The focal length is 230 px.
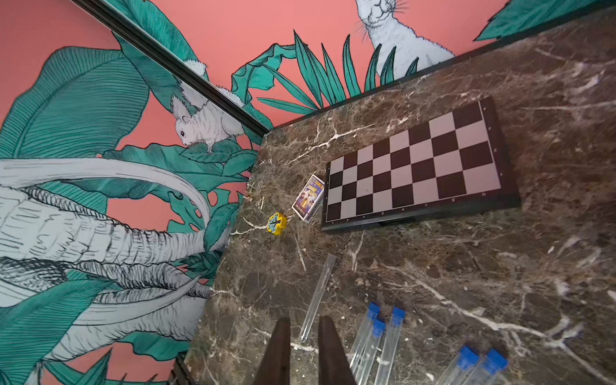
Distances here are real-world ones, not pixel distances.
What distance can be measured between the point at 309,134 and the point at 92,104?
53.6 centimetres

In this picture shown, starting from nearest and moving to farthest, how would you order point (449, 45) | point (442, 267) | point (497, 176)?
point (497, 176) → point (442, 267) → point (449, 45)

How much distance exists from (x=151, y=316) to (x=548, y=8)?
3.247ft

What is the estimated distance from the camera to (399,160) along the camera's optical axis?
0.378 m

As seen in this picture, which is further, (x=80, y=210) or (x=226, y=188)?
(x=226, y=188)

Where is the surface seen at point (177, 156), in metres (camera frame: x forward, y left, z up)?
(0.676, 0.387, 0.100)

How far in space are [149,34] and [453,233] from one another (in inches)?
32.03

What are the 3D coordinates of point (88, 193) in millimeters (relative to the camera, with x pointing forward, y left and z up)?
(536, 525, -2)

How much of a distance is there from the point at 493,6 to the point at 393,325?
18.02 inches

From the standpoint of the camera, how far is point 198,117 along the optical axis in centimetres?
72.2

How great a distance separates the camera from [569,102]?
286mm

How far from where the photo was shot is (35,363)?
0.468 m

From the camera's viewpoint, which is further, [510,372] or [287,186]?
[287,186]

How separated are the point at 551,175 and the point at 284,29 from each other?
494 mm

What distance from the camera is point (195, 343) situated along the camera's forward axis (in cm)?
63.1

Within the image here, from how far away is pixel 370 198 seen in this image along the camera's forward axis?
388 mm

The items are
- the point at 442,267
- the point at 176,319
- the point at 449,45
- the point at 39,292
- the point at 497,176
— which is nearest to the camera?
the point at 497,176

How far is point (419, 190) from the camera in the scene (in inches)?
13.28

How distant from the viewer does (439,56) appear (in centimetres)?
44.7

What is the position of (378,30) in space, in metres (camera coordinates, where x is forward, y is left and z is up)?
(0.438, -0.130, 0.279)

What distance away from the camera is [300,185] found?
1.898 ft

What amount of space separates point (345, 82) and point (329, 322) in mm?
569

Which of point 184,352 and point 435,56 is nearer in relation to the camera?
point 435,56
